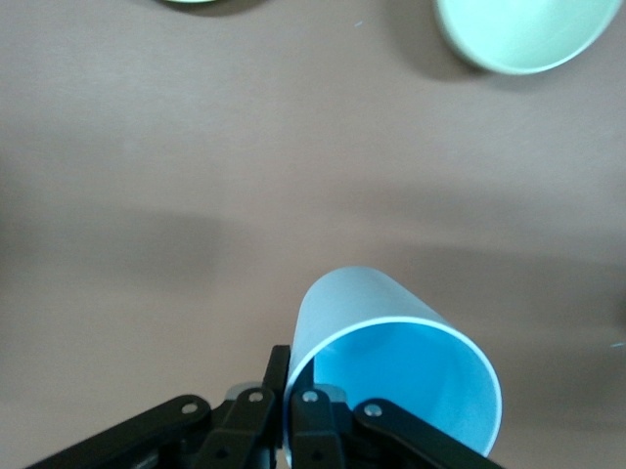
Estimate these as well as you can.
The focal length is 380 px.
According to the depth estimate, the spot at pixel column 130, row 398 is 40.5 cm from the camera.
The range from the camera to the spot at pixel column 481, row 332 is 39.8 cm.
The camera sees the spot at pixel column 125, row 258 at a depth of 36.6 cm.
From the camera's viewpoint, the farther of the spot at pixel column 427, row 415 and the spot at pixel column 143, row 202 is the spot at pixel column 143, row 202.
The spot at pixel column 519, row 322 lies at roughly 39.6 cm from the camera.
